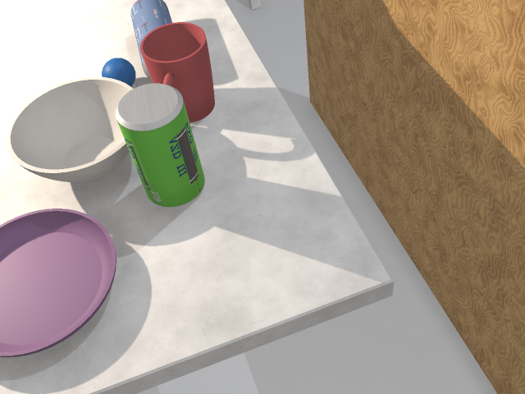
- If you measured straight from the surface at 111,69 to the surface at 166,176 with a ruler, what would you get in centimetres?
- 22.1cm.
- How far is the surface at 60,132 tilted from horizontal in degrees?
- 50°.
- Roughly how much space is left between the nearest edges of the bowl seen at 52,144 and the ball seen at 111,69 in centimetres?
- 4.7cm.
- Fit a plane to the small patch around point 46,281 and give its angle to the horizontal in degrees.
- 0°.
